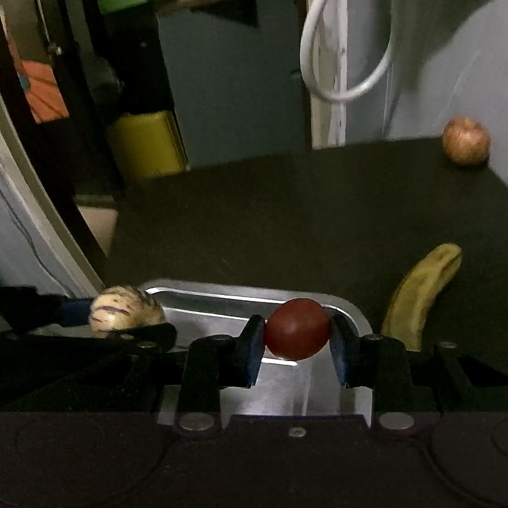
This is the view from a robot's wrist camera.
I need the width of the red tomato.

~0.028 metres

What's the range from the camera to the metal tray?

~0.227 metres

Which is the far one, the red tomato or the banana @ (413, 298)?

the banana

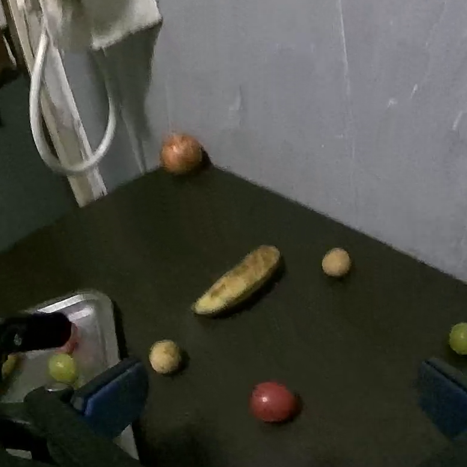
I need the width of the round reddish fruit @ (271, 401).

~0.034 metres

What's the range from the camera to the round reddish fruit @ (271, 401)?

~0.305 metres

